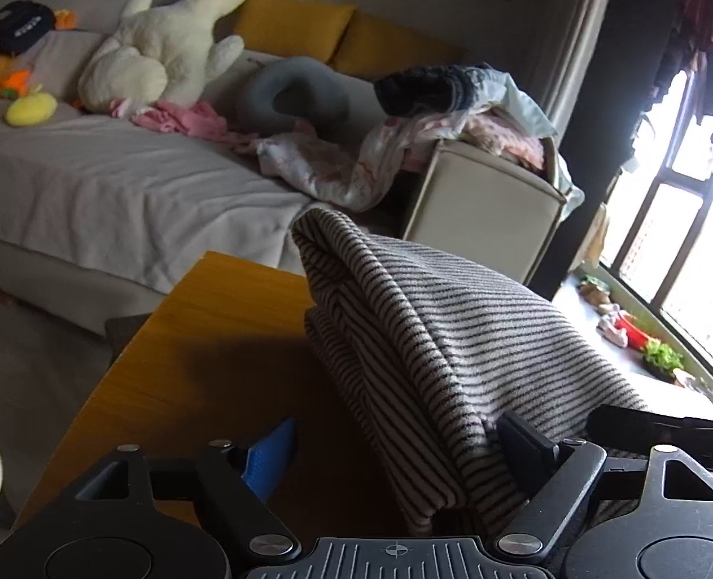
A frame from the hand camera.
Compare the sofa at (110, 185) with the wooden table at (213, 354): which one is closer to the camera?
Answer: The wooden table
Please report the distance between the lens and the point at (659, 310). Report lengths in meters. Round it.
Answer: 2.38 m
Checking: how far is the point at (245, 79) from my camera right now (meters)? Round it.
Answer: 1.09 m
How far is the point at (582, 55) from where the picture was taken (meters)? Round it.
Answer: 0.88 m
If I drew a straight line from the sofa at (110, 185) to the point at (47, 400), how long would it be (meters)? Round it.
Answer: 0.43 m
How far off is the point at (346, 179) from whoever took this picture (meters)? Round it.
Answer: 0.79 m
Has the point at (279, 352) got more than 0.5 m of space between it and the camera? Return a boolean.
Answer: False
